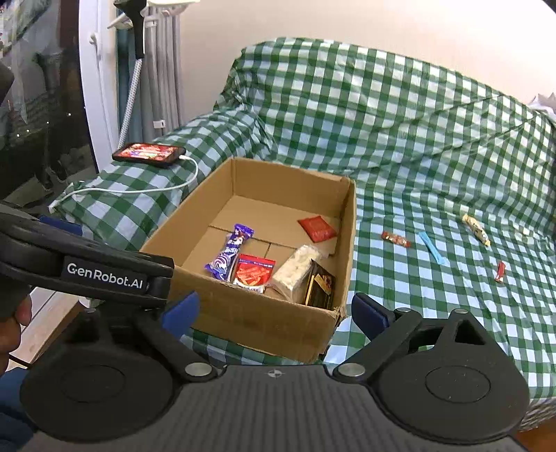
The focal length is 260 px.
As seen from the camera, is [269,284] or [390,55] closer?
[269,284]

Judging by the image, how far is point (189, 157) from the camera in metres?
0.48

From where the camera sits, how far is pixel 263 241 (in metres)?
0.51

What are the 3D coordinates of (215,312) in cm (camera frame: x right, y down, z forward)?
(-8.0, 10.5, 32.9)

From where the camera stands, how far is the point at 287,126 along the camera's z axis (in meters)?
0.78

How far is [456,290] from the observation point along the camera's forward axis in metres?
0.45

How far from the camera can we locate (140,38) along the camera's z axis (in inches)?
23.01

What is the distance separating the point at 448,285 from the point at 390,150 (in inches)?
16.88

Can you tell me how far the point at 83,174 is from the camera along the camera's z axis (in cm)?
114.1

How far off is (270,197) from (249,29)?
74.3 cm

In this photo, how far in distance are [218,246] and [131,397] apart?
0.45m

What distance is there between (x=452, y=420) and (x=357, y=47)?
891mm

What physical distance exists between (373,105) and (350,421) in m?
0.81

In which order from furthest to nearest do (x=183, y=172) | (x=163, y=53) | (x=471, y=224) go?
(x=163, y=53)
(x=471, y=224)
(x=183, y=172)

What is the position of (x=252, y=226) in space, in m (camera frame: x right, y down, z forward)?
(-0.046, -0.012, 0.537)

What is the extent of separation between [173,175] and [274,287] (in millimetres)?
282

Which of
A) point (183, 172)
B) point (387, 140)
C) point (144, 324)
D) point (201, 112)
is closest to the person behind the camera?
point (144, 324)

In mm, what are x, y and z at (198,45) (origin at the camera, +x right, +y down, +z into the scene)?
(-333, -812, 874)

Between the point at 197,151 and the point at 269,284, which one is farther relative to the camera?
the point at 197,151

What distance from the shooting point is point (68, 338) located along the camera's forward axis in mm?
62

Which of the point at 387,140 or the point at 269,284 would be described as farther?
the point at 387,140

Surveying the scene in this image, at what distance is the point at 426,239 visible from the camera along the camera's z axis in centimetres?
57.1

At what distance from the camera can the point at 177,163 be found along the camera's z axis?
0.49m
